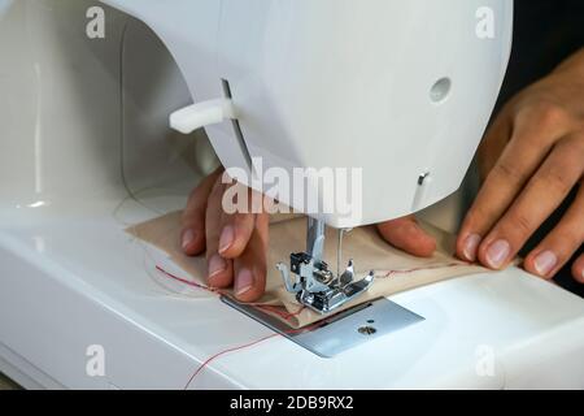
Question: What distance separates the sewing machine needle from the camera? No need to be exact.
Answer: Approx. 74 cm

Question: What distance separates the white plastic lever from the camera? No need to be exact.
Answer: Approx. 69 cm

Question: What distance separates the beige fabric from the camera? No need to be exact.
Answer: Approx. 82 cm

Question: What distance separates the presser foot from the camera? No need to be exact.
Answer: Approx. 75 cm

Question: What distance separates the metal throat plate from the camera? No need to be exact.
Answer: Approx. 74 cm

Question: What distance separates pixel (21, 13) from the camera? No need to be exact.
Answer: Approx. 80 cm

